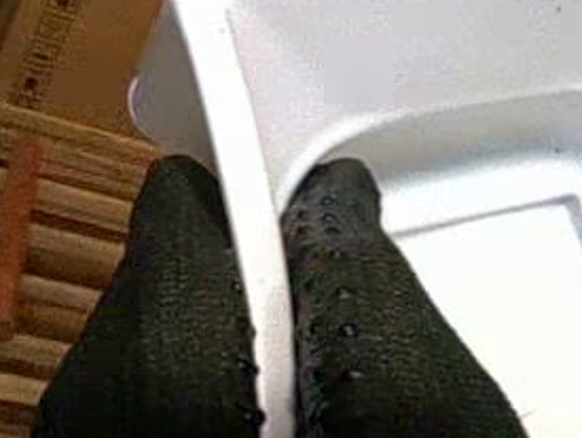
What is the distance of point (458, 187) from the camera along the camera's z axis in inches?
5.01

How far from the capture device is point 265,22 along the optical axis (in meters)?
0.089

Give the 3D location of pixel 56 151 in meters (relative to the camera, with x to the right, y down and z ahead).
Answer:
(-0.180, -0.051, 0.630)

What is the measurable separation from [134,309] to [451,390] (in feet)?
0.081

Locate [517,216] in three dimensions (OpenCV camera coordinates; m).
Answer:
(0.033, -0.001, 0.131)

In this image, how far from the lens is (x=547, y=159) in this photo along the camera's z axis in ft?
0.435

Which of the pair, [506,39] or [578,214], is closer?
[506,39]

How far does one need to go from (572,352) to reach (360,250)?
66 mm

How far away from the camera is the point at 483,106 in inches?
4.65

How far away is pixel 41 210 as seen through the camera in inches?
23.42

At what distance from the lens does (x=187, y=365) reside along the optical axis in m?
0.064

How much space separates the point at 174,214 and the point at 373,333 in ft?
0.071

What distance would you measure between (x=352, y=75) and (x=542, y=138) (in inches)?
1.58

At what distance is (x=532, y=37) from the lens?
11.1 cm

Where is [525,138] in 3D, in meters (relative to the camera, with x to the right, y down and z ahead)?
(0.034, -0.012, 0.128)

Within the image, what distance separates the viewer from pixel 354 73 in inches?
4.05

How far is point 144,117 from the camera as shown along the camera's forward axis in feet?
0.313

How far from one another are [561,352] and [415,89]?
46mm

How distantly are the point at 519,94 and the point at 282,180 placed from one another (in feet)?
0.143
